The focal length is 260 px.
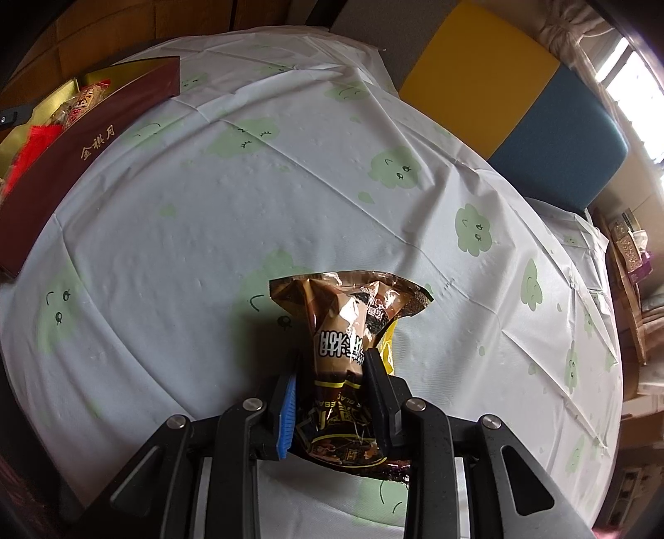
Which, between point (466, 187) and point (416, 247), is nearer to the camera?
point (416, 247)

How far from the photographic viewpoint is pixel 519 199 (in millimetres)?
272

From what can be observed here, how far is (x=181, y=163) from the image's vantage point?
0.490 feet

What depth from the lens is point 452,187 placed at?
0.728 feet

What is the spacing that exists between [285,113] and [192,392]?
240 millimetres

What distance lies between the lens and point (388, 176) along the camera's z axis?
20.0 cm

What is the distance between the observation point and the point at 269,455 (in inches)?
2.62

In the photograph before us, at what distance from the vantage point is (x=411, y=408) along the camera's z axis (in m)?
0.08

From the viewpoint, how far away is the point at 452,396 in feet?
0.46

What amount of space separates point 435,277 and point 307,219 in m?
0.10

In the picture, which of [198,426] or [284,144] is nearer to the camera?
[198,426]

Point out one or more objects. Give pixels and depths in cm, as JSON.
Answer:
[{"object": "brown snack bag", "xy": [349, 332], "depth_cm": 10.3}]

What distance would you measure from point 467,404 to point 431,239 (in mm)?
124

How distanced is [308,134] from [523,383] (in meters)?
0.28

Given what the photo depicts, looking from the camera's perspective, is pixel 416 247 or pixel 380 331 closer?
pixel 380 331

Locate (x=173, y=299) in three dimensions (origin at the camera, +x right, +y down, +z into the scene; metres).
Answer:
(-0.083, 0.005, 0.117)

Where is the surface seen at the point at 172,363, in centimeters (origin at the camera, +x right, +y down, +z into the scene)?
(-7.8, 3.7, 10.5)

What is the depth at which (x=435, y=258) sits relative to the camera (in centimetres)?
17.7
